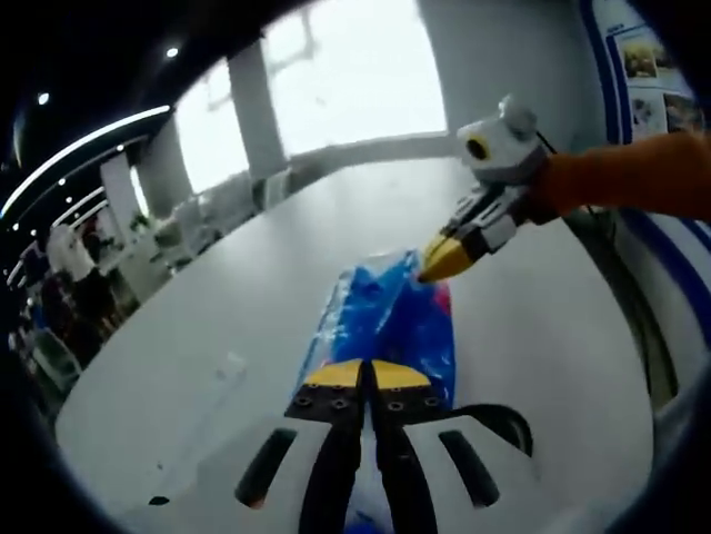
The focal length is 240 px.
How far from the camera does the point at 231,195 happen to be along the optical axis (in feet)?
6.593

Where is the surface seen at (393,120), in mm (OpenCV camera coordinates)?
(260, -1258, 1853)

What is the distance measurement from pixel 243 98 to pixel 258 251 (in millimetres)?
2664

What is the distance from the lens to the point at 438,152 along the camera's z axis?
184.0 cm

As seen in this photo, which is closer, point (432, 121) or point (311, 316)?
point (311, 316)

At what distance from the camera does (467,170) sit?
1.027 m

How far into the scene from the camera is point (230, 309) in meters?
0.414

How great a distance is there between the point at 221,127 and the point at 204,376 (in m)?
3.472

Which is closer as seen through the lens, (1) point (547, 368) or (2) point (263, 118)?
(1) point (547, 368)

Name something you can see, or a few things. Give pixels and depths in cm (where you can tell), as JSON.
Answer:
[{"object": "orange sleeve", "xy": [633, 172]}, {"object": "broad white bench", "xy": [200, 334], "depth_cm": 36.0}, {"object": "blue plastic bag", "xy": [389, 323], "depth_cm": 14.3}]

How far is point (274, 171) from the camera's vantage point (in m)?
2.520

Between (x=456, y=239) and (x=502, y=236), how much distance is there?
4.2 centimetres

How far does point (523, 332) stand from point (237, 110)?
3294mm

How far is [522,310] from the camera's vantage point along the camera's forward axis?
27.7cm

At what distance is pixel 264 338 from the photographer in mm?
334

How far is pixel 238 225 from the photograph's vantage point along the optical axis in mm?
2105

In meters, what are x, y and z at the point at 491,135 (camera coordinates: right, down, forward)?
(0.111, -0.110, 0.164)

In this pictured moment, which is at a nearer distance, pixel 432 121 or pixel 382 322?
pixel 382 322
